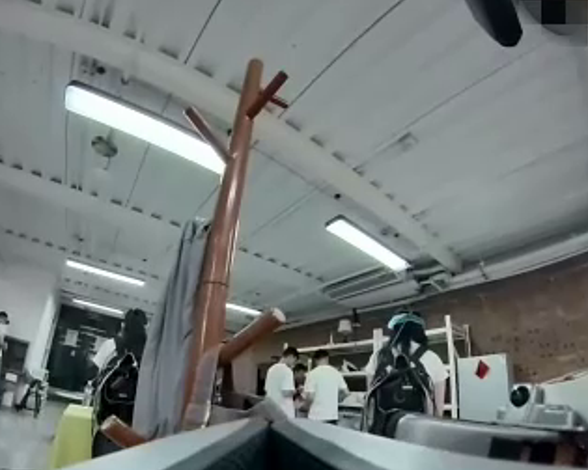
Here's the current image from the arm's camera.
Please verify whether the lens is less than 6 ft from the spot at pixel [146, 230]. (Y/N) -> N.
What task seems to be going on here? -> It isn't clear from this picture, though the camera is close to a coat stand with a grey cloth on it, so the task may involve hanging up or taking down the cloth.
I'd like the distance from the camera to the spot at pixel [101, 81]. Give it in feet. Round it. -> 6 ft.
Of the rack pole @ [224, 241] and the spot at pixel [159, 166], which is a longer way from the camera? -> The spot at pixel [159, 166].
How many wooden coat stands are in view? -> There is one wooden coat stand.
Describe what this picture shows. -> A low, upward-tilted view of a large room with a brown wooden coat stand holding a grey cloth, backpacks, shelves, and people in white shirts in the background under a white ceiling with long lights.
